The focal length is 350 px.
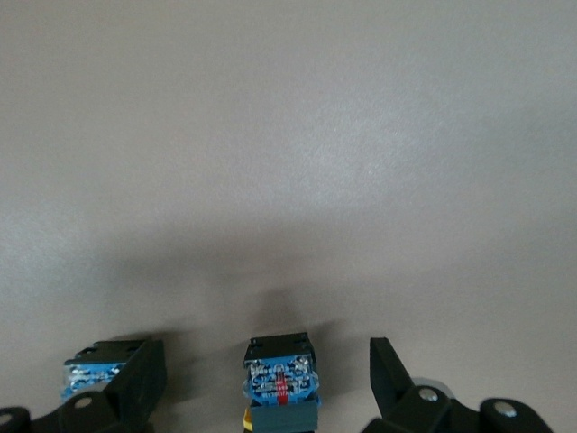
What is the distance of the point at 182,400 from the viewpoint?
199mm

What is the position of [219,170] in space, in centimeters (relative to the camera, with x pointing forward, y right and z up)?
(19.2, -3.9, 2.6)

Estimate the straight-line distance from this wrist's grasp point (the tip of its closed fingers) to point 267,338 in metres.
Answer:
0.030

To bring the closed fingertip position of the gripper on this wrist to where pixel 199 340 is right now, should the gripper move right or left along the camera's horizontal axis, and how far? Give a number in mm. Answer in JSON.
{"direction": "left", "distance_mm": 41}

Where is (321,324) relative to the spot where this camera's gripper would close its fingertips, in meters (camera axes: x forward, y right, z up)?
(0.033, 0.028, 0.000)

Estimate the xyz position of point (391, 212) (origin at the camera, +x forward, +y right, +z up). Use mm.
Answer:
(193, 56, 3)

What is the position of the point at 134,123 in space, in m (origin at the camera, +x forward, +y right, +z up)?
(0.190, -0.085, 0.052)

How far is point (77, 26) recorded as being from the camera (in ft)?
0.614

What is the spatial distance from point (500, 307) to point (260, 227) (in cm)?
14.4

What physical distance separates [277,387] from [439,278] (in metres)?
0.106

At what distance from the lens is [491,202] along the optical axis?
19.4 cm

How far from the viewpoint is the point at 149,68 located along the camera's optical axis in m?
0.189

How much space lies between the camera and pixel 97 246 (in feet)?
0.635

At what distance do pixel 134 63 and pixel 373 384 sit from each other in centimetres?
19.9

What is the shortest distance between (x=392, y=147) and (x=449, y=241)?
6.1 cm

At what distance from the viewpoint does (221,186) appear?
19.2 centimetres

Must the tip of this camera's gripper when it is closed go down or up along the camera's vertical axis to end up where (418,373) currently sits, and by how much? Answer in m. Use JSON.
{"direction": "down", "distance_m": 0.029}

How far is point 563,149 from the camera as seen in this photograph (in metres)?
0.192

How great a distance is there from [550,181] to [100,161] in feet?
0.822

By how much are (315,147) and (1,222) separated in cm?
17.9

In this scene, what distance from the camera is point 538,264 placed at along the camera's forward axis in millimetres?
195

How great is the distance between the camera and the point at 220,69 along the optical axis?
189 mm
